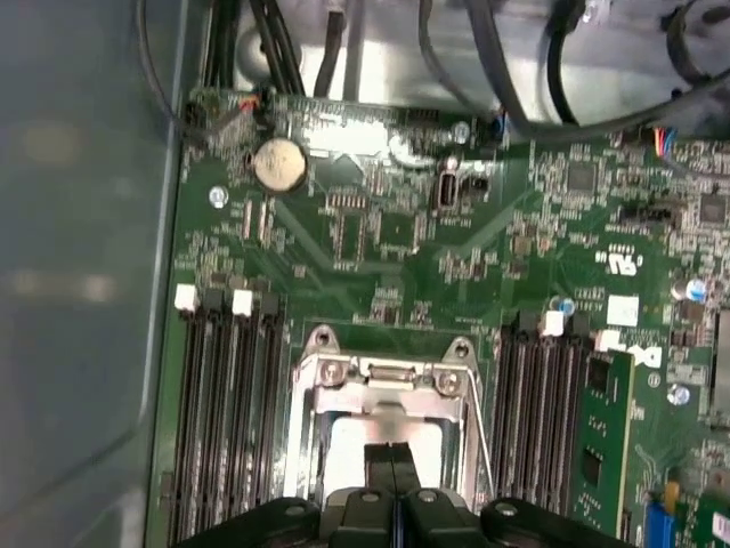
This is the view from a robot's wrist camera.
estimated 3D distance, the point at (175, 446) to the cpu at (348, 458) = 0.069 m
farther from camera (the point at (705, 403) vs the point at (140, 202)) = The point at (705, 403)
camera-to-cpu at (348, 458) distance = 0.168 m
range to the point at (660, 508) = 0.180 m
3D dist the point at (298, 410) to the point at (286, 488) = 0.031 m
